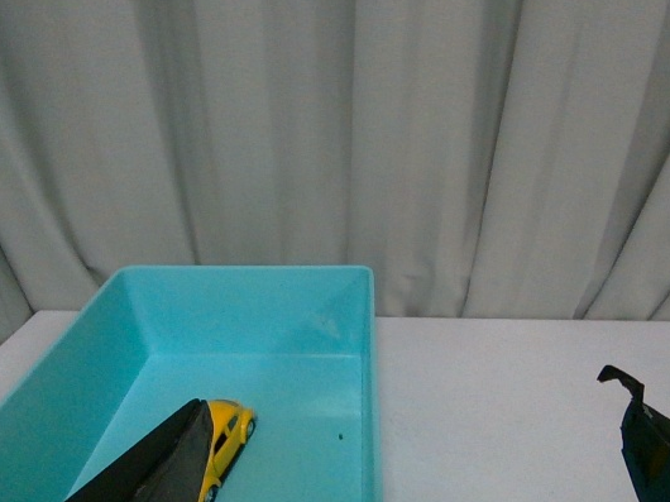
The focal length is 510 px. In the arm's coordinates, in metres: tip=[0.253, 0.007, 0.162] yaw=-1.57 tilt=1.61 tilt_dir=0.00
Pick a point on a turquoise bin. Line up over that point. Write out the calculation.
Turquoise bin: pixel (338, 283)
Going straight down, the gripper lands: below the picture
Gap right in the picture ≈ -0.025 m
Gap up in the picture ≈ 0.325 m
Picture right, in the arm's axes = (cos(yaw), sin(yaw)) = (cos(-1.57), sin(-1.57)) = (0.001, -1.000)
Picture up, in the arm's axes = (-sin(yaw), cos(yaw)) = (1.000, 0.001)
Move = gap right × picture right + gap up × picture up = -0.025 × (0.001, -1.000) + 0.325 × (1.000, 0.001) = (0.325, 0.025) m
New position = tip + move = (0.253, 0.007) + (0.325, 0.025) = (0.578, 0.032) m
Distance to move = √(0.325² + 0.025²) = 0.326 m
Lined up before moving (within 0.02 m)? 0.326 ≥ 0.02, so no
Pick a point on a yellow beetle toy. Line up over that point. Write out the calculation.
Yellow beetle toy: pixel (225, 443)
Going straight down, the gripper lands: below the picture
Gap right in the picture ≈ -0.102 m
Gap up in the picture ≈ 0.194 m
Picture right, in the arm's axes = (cos(yaw), sin(yaw)) = (cos(-1.57), sin(-1.57)) = (0.001, -1.000)
Picture up, in the arm's axes = (-sin(yaw), cos(yaw)) = (1.000, 0.001)
Move = gap right × picture right + gap up × picture up = -0.102 × (0.001, -1.000) + 0.194 × (1.000, 0.001) = (0.194, 0.102) m
New position = tip + move = (0.253, 0.007) + (0.194, 0.102) = (0.447, 0.109) m
Distance to move = √(0.194² + 0.102²) = 0.219 m
Lined up before moving (within 0.02 m)? 0.219 ≥ 0.02, so no
